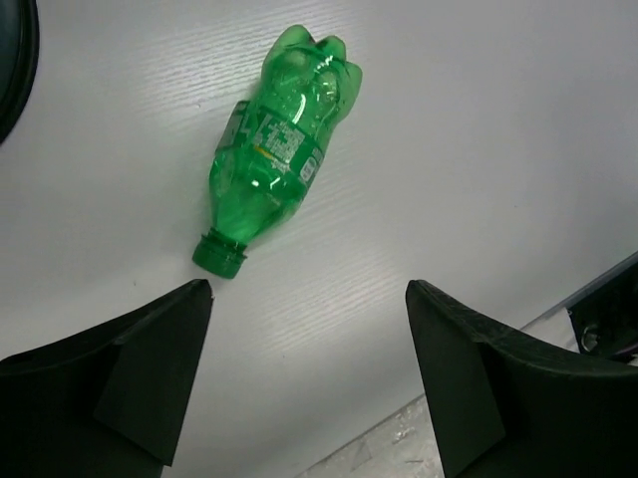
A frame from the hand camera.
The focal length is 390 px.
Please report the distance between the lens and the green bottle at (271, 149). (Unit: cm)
22
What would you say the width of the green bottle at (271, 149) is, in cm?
6
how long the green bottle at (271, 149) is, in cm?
16
